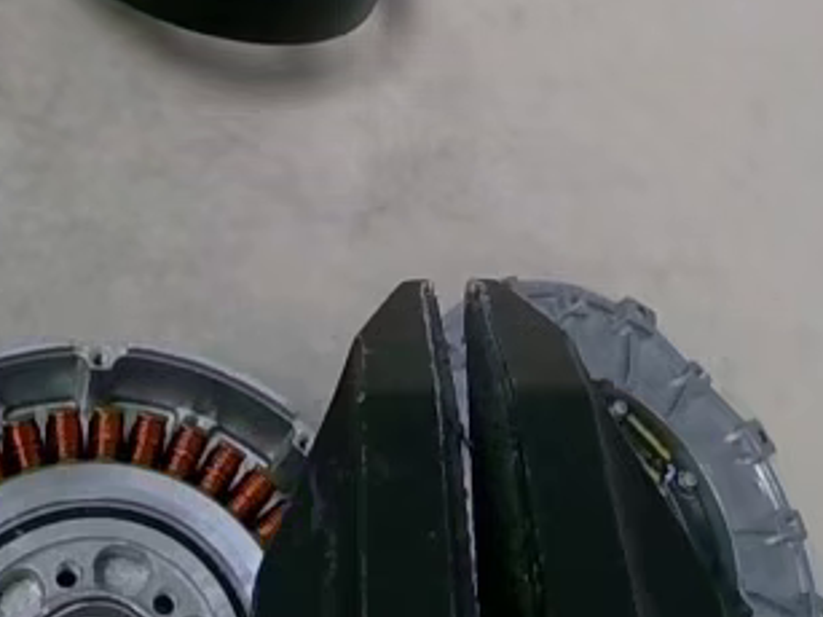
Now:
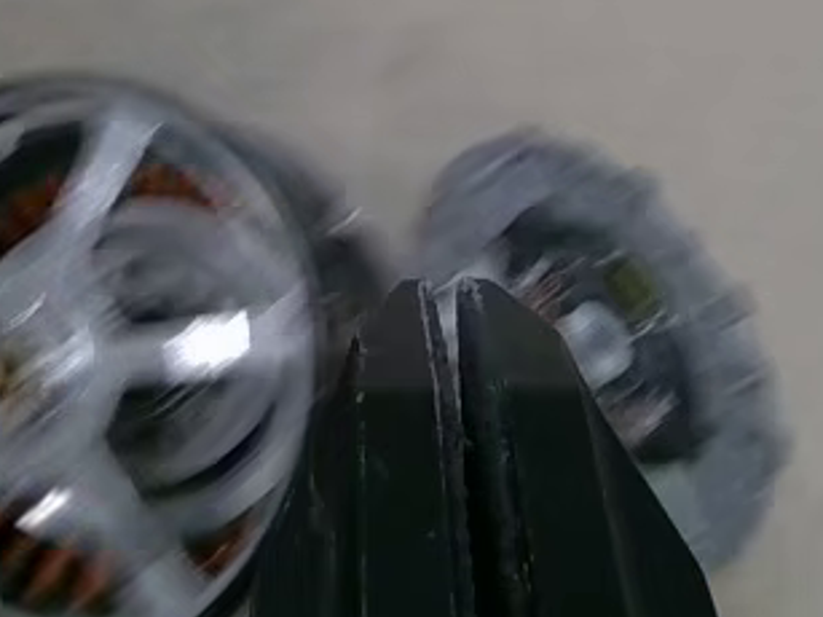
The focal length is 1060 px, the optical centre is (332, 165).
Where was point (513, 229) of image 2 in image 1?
hidden
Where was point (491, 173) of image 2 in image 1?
hidden
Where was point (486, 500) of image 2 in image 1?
on the gripper
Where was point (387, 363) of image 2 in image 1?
on the gripper
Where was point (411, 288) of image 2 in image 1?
on the gripper
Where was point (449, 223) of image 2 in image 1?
hidden
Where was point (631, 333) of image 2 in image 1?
hidden
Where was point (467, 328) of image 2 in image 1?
on the gripper
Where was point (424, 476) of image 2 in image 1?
on the gripper
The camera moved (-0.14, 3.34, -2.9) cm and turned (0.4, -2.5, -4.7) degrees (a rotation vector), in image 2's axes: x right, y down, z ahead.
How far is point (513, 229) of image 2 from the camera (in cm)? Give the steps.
Same point in image 1: hidden, so can't triangulate
Depth ≈ 21.6 cm
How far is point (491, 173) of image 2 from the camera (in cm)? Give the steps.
Same point in image 1: hidden, so can't triangulate
Depth ≈ 22.1 cm
